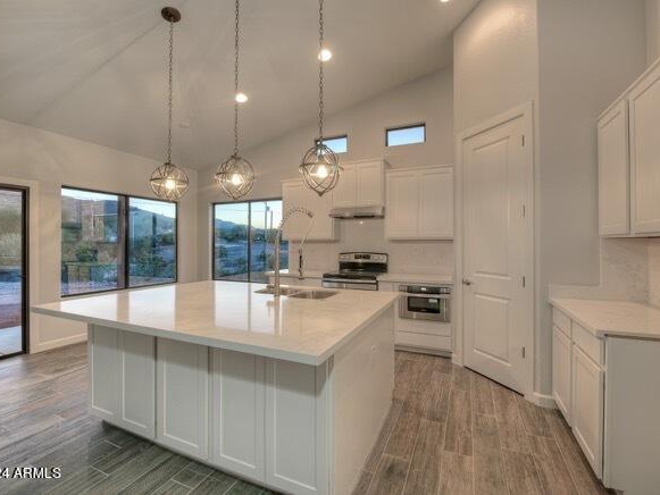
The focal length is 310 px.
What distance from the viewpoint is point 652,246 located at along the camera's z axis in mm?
2295

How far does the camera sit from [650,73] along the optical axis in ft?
5.83

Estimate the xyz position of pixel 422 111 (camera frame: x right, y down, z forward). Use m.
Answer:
(1.32, -1.94, 4.48)

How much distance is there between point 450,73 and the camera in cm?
426

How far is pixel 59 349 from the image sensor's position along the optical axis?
13.3ft

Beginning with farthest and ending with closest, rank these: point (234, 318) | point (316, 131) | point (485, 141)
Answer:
point (316, 131), point (485, 141), point (234, 318)

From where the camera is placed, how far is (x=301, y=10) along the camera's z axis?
9.85 ft

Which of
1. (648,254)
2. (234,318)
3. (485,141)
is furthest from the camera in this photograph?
(485,141)

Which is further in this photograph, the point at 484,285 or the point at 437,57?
the point at 437,57

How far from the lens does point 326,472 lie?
4.84 feet

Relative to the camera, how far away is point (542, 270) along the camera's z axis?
101 inches

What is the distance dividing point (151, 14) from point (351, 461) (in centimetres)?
376

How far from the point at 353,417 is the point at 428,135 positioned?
154 inches

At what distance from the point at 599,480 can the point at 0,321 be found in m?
5.81

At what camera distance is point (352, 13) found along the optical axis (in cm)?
314

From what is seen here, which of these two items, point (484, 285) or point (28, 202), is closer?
point (484, 285)

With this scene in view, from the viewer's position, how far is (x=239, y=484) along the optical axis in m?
1.77

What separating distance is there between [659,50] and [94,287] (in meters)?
6.55

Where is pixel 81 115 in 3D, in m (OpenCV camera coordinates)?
(-2.97, -1.58, 3.81)

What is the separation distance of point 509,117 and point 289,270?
3620 mm

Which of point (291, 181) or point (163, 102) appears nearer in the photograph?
point (163, 102)

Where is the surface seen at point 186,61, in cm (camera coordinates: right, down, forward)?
(-153, -199, 340)

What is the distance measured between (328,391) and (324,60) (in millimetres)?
3711
